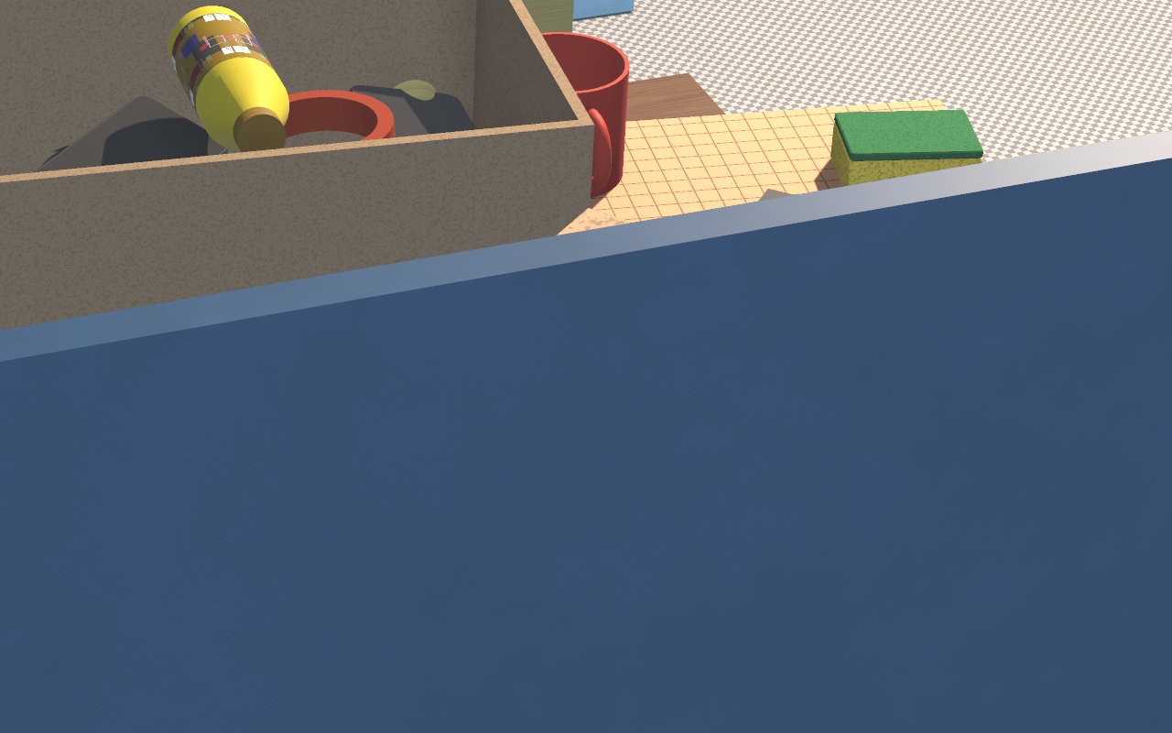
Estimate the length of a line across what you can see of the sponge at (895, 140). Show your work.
Physical span ~ 9.9 cm
Edges: (831, 151), (971, 127)
Span in the image = sqrt((971 - 831)**2 + (151 - 127)**2) = 142 px
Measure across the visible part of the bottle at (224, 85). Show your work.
Physical span ~ 5.3 cm
Edges: (192, 103), (268, 62)
Span in the image = sqrt((268 - 192)**2 + (103 - 62)**2) = 86 px
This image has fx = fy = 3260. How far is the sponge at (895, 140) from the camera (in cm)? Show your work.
Distance from the camera = focal length * physical span / span in the image = 3260 * 9.9 / 142 = 227.3 cm
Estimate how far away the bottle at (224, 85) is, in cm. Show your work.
Distance from the camera = focal length * physical span / span in the image = 3260 * 5.3 / 86 = 200.9 cm
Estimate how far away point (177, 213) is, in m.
1.937
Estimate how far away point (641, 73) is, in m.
3.998
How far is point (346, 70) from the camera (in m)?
2.207
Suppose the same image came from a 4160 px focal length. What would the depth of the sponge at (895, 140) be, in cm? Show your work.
Distance from the camera = focal length * physical span / span in the image = 4160 * 9.9 / 142 = 290.0 cm
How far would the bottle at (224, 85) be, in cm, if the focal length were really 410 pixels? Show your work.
Distance from the camera = focal length * physical span / span in the image = 410 * 5.3 / 86 = 25.3 cm
